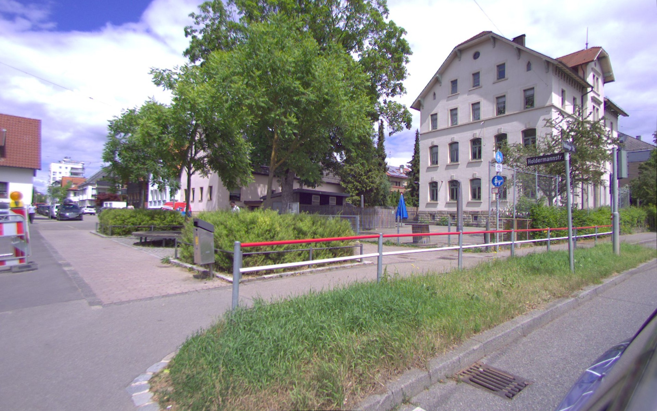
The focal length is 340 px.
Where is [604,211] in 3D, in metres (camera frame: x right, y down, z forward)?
(16.89, 0.58, 20.46)

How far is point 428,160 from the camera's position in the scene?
37.0m

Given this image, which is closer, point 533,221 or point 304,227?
point 304,227

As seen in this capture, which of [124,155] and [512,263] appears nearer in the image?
[512,263]

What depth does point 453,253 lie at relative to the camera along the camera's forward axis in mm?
12190

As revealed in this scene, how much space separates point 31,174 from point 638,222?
57707 millimetres

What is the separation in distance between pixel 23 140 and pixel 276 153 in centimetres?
3588

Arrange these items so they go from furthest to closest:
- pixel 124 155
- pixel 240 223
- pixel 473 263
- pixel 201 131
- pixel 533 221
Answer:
1. pixel 124 155
2. pixel 533 221
3. pixel 201 131
4. pixel 473 263
5. pixel 240 223

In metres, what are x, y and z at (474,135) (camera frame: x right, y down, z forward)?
(14.55, -6.12, 32.81)

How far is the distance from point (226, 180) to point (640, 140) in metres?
71.2

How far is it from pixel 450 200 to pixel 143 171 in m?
28.2

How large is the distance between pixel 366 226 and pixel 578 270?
62.3 ft

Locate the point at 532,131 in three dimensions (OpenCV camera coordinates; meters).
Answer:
(19.35, -6.28, 31.54)

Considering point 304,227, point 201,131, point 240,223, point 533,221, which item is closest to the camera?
point 240,223

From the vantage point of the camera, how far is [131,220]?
16.1m

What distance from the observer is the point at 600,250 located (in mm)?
10779

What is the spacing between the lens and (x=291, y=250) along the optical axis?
292 inches

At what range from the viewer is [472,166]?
1294 inches

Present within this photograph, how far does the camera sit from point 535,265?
23.9 ft

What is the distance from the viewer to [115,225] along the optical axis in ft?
51.4

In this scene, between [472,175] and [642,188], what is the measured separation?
993 inches

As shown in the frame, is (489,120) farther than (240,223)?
Yes

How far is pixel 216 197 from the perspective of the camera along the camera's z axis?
2947 centimetres
